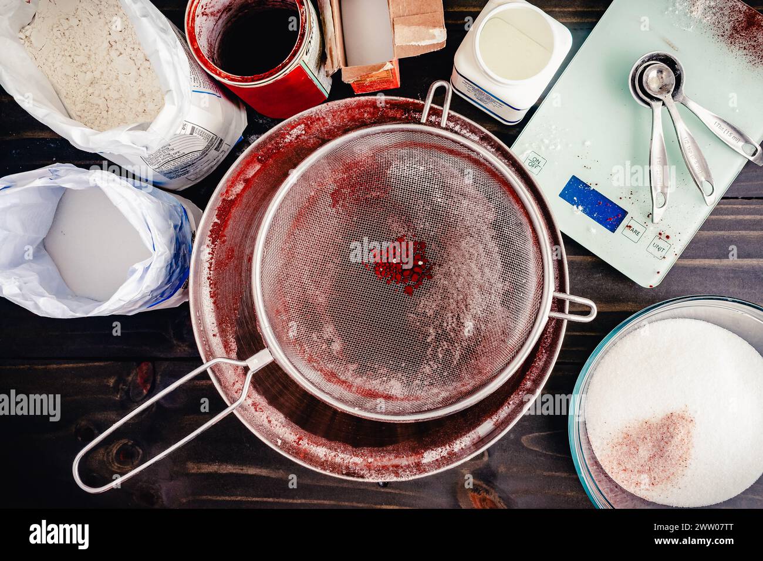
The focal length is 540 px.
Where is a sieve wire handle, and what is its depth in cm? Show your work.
Pixel: (252, 367)
Edges: (76, 482), (269, 353)
Apparent size = sqrt((269 - 76)**2 + (482 - 353)**2) = 232 px
Actual size ~ 14.3 cm
Distance = focal length * actual size / apparent size = 540 * 14.3 / 232 = 33.3 cm
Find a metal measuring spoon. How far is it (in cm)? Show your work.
Pixel: (655, 152)
Edges: (641, 64), (661, 218)
Apparent size = sqrt((661 - 641)**2 + (218 - 64)**2) = 155 px
Actual size ~ 12.3 cm
Distance = focal length * actual size / apparent size = 540 * 12.3 / 155 = 42.9 cm
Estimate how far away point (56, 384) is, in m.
0.470
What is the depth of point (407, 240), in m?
0.411
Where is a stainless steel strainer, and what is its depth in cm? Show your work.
Pixel: (366, 296)
Edges: (76, 475), (526, 196)
Apparent size = sqrt((526 - 76)**2 + (475 - 196)**2) = 529 px
Actual size ~ 39.7 cm
Distance = focal length * actual size / apparent size = 540 * 39.7 / 529 = 40.5 cm
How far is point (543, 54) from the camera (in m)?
0.402
